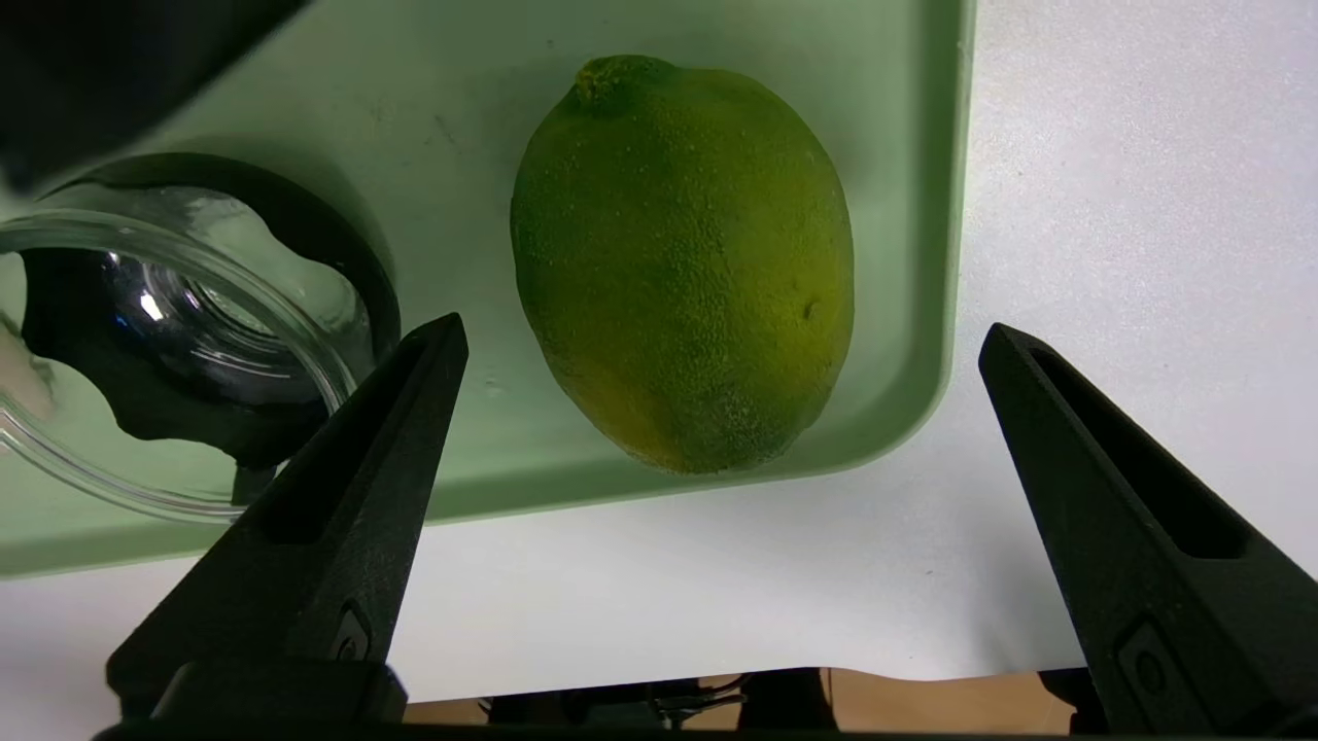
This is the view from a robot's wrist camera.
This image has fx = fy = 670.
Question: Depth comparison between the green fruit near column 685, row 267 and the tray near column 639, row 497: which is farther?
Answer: tray

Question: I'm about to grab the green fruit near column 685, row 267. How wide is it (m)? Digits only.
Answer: 0.058

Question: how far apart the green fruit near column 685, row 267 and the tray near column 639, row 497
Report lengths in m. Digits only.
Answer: 0.123

